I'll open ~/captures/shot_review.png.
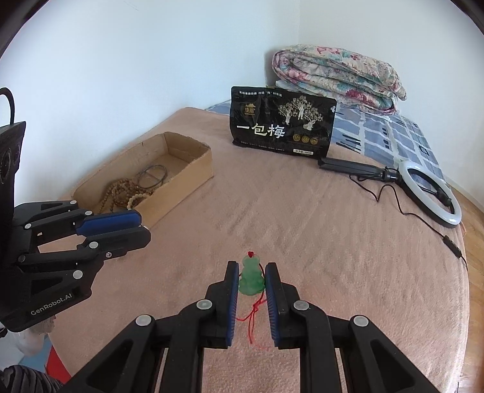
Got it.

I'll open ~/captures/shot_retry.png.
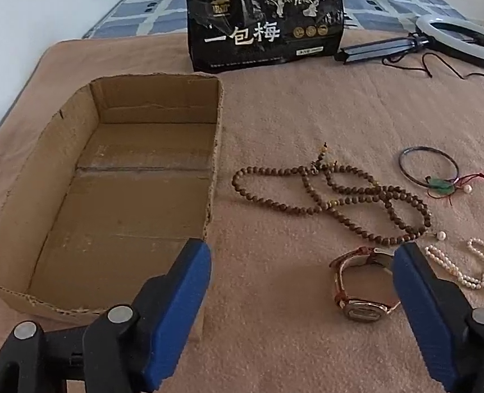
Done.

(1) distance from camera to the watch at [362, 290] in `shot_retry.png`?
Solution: 25.2 centimetres.
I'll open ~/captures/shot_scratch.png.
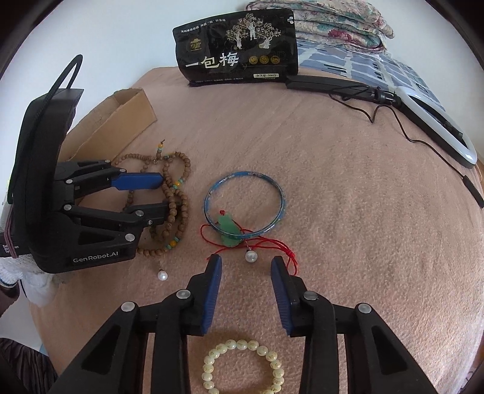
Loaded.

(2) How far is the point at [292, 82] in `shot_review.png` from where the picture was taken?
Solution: Around 96.1 centimetres.
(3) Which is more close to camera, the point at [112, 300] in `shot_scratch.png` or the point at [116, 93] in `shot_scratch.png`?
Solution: The point at [112, 300] in `shot_scratch.png`, I think.
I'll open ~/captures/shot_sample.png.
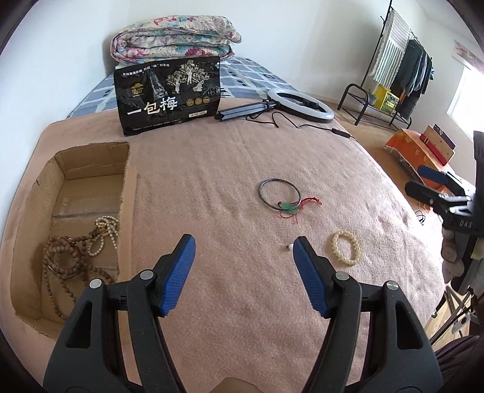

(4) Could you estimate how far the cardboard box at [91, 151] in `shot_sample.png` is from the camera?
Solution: The cardboard box at [91, 151] in `shot_sample.png` sits about 21.5 centimetres away.
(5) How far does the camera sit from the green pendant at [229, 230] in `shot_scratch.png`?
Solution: 14.8 centimetres or so.
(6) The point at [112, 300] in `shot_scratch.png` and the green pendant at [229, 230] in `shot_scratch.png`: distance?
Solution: Roughly 13.3 centimetres in a straight line.
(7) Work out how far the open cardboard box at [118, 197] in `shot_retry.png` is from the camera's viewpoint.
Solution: 32.1 centimetres, roughly.
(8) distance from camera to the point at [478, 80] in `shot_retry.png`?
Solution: The camera is 46.5 centimetres from the point at [478, 80] in `shot_retry.png`.
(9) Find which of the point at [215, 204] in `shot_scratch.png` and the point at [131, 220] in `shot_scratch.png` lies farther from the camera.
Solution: Looks like the point at [215, 204] in `shot_scratch.png`.
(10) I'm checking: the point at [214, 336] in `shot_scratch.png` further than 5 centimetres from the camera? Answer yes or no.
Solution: Yes
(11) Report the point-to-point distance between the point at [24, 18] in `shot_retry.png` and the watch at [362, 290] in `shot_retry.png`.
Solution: About 62.8 centimetres.
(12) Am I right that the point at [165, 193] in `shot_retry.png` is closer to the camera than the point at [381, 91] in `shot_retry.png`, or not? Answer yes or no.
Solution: Yes
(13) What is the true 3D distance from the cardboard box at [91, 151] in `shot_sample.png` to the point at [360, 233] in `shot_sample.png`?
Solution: The distance is about 46.7 centimetres.
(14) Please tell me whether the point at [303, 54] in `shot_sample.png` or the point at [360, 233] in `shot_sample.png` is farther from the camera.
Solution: Looks like the point at [303, 54] in `shot_sample.png`.
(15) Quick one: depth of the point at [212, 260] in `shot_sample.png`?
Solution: Roughly 20.8 centimetres from the viewpoint.
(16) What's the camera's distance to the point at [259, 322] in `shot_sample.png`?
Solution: Roughly 16.8 centimetres.
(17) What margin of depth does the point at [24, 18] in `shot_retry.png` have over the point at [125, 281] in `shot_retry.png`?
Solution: 18.6 centimetres.
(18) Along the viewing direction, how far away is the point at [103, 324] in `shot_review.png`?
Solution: Its depth is about 18.1 centimetres.
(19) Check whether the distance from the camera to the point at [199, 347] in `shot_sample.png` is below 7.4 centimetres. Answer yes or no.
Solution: No
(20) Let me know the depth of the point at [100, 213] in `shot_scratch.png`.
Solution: Around 10.5 centimetres.
